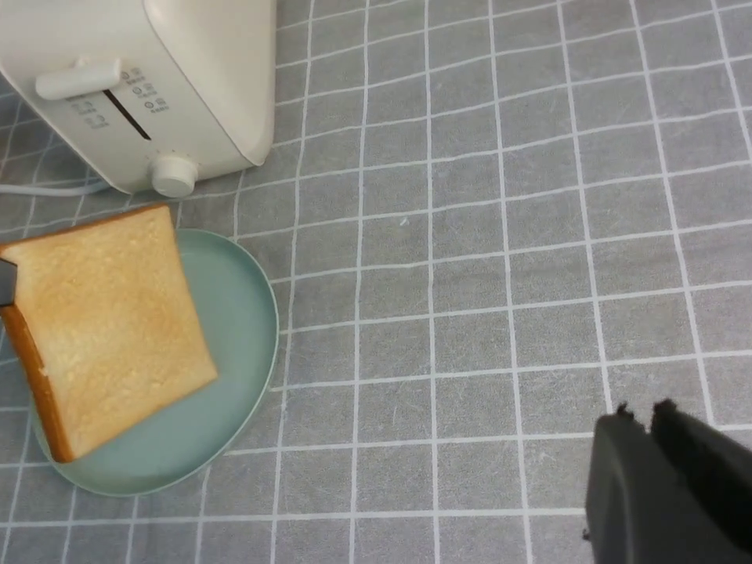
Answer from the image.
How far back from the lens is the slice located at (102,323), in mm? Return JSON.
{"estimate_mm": 372}

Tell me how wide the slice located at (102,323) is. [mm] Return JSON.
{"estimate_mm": 96}

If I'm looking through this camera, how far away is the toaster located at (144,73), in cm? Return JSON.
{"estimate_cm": 42.3}

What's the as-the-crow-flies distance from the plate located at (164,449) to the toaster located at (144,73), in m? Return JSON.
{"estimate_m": 0.236}

